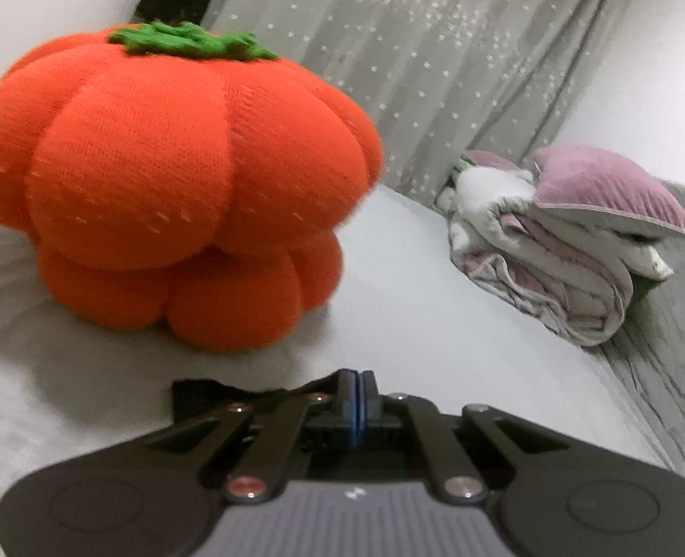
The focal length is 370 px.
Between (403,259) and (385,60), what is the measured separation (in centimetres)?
165.2

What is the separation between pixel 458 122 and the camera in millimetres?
1963

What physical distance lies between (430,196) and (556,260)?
1411 mm

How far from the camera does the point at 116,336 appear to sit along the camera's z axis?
269mm

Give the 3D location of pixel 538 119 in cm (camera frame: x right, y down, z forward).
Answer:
(121.6, -100.3, 191.3)

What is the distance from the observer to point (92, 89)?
6.20 inches

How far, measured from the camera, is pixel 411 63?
6.059 ft

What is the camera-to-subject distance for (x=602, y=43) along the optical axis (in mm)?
1582

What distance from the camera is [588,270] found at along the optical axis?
772 millimetres

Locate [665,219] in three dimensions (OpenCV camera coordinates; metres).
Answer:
(0.707, -0.137, 0.567)

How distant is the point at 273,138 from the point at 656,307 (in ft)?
3.523

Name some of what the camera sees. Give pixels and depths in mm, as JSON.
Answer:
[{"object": "pink pillow", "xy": [611, 190], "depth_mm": 632}, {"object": "black garment", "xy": [194, 388], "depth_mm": 268}, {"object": "starry grey curtain", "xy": [433, 67], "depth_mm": 1841}, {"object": "sheet", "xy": [407, 300], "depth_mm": 590}, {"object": "folded quilt", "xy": [546, 265], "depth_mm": 791}, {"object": "big orange pumpkin plush", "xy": [170, 180], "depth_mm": 164}]

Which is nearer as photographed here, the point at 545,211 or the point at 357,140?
the point at 357,140

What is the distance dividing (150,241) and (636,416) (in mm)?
926

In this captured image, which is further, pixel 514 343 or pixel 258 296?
pixel 514 343

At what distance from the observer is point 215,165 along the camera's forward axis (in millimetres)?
183

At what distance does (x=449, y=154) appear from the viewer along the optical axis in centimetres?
203.6
